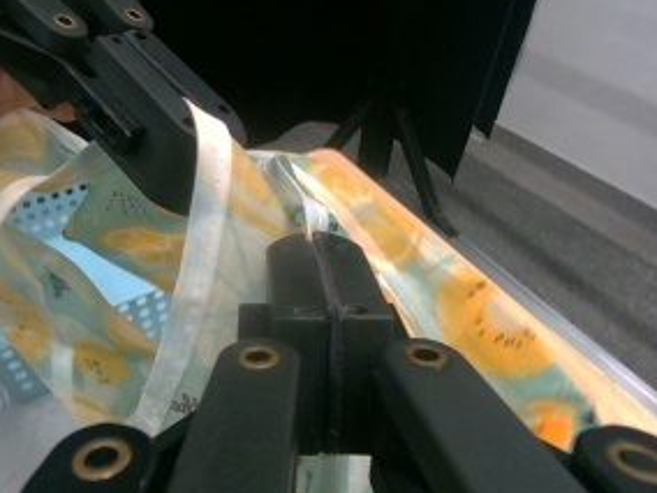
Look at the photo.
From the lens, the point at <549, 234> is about 1.553 meters away.
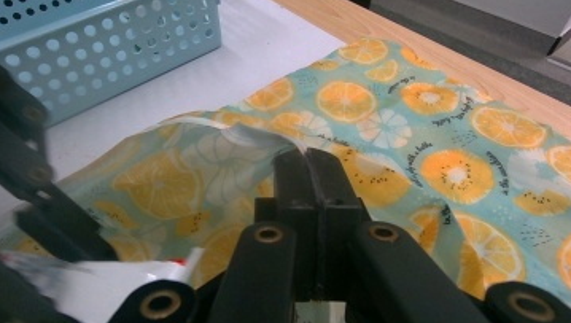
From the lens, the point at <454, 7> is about 1.481 meters away.
